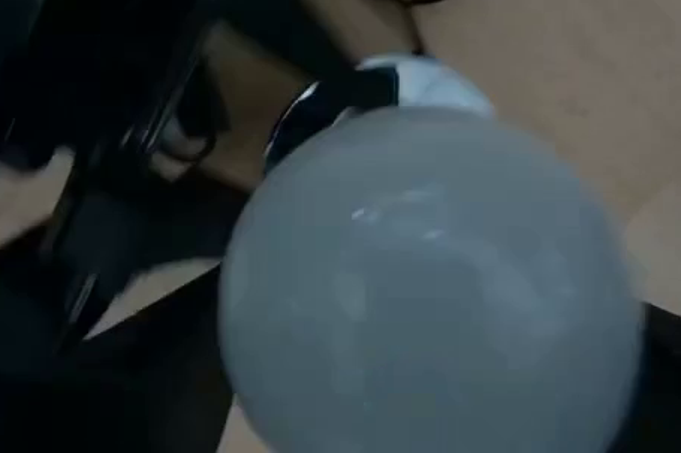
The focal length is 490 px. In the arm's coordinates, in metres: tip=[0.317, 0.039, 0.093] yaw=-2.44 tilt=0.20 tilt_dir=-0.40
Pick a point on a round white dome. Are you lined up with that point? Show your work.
Round white dome: at (430, 287)
Where the gripper would land: (389, 269)
Error right in the picture ≈ 0.004 m
Error up in the picture ≈ 0.012 m (measured parallel to the ground, though from here the point appears below the landing spot)
Picture right, in the arm's axes = (cos(yaw), sin(yaw)) = (cos(-2.44), sin(-2.44)) = (-0.764, -0.645)
Picture up, in the arm's axes = (-sin(yaw), cos(yaw)) = (0.645, -0.764)
Move = error right × picture right + error up × picture up = 0.004 × (-0.764, -0.645) + 0.012 × (0.645, -0.764) = (0.005, -0.012) m
Target = tip + move = (0.317, 0.039) + (0.005, -0.012) = (0.322, 0.027) m
Length of the move = √(0.005² + (-0.012)²) = 0.013 m
Lined up (within 0.02 m)? 0.013 < 0.02, so yes
